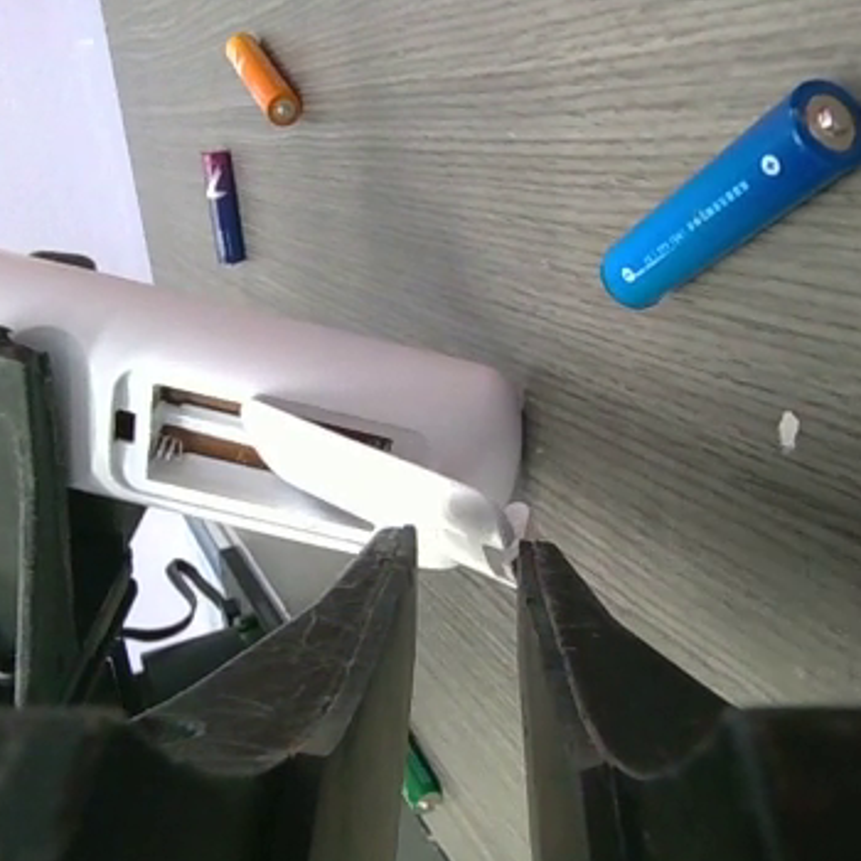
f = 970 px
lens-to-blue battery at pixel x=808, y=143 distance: 9.7 centimeters.
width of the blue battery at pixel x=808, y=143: 1.0 centimeters.
